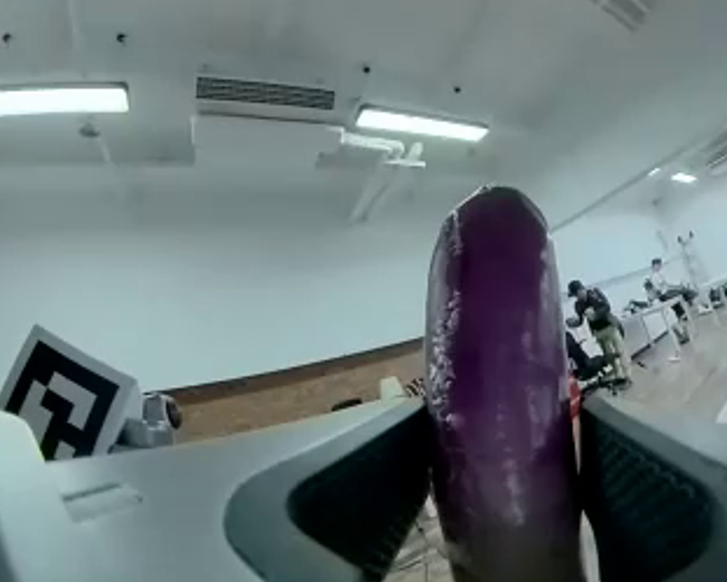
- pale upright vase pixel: not in frame
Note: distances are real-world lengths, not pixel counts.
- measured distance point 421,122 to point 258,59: 132 cm
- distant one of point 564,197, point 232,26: point 564,197
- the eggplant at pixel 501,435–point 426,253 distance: 408 cm
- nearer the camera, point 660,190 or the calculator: no calculator in this image
